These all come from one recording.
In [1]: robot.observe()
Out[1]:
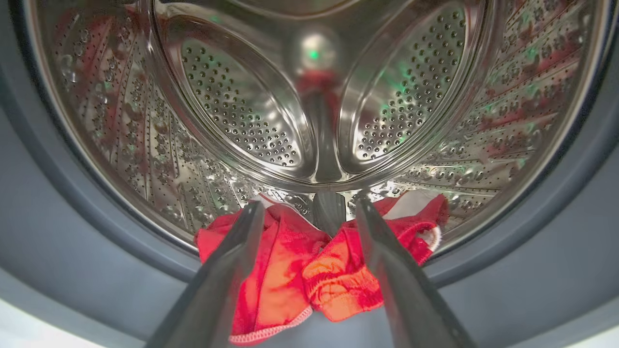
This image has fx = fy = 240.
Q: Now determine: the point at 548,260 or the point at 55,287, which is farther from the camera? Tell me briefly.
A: The point at 55,287, I'd say.
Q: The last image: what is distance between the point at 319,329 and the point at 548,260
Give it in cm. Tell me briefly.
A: ~14.4 centimeters
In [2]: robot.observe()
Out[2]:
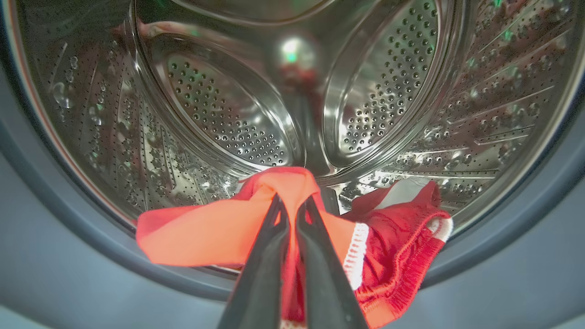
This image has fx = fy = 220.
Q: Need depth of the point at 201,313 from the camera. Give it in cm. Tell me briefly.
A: That's 17.8 centimeters.
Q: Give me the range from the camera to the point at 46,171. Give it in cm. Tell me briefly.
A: 13.8 centimeters or so.
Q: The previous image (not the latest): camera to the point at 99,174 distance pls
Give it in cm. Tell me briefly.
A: The point at 99,174 sits about 18.7 centimeters away.
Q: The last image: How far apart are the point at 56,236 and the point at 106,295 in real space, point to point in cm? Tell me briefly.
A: It comes to 5.1 centimeters.
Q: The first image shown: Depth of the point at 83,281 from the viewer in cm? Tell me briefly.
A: It's about 14.3 centimeters away.
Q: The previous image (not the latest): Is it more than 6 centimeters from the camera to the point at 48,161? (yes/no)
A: Yes
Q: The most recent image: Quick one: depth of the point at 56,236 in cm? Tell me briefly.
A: The point at 56,236 sits about 13.5 centimeters away.
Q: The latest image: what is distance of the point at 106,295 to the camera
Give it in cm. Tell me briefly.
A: Around 14.4 centimeters.
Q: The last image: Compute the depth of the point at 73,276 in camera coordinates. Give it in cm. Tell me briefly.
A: The depth is 13.4 centimeters.
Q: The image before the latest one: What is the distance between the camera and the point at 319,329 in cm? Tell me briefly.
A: I'd estimate 17.4 centimeters.
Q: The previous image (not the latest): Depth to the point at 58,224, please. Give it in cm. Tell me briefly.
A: The depth is 14.4 centimeters.
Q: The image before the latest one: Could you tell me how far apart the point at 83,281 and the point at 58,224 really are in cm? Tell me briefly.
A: Around 4.1 centimeters.
